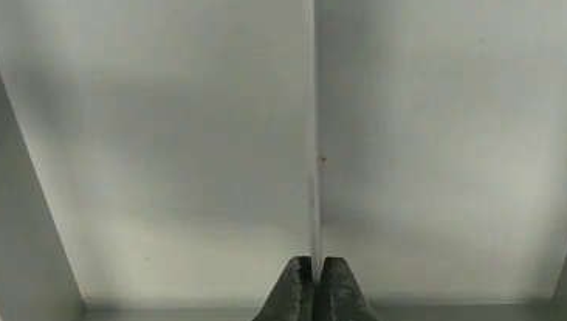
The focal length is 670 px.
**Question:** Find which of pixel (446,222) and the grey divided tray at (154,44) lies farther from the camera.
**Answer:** Pixel (446,222) is the more distant one.

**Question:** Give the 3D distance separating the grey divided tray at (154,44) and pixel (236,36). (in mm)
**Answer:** About 18 millimetres, straight-line.

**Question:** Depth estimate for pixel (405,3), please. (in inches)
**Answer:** The depth is 5.9 inches.

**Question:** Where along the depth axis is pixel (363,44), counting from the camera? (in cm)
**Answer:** Depth: 15.4 centimetres.

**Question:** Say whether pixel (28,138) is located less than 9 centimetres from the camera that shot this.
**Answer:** No

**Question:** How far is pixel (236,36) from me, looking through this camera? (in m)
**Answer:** Close to 0.153 metres.

